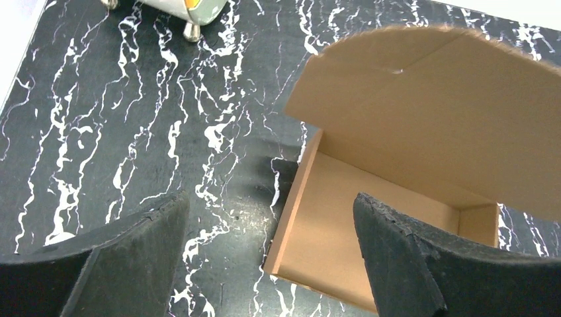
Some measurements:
Query: Before grasping the box at (429, 104), does the gripper need to go left? Write 1 for yes and 0 for no.
Result: 0
Query: What's the depth of the box at (429, 104) in this frame in m? Round it.
Result: 0.19 m.
